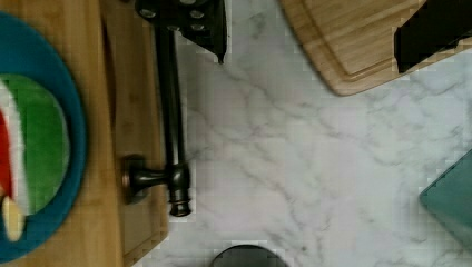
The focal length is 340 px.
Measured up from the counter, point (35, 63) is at 14.0 centimeters.
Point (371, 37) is 1.6 centimeters above the counter.
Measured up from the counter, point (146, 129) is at 4.2 centimeters.
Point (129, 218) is 10.6 centimeters above the counter.
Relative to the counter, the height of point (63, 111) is 14.9 centimeters.
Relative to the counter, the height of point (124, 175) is 11.4 centimeters.
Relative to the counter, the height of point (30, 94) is 18.0 centimeters.
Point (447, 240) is 0.0 centimeters above the counter.
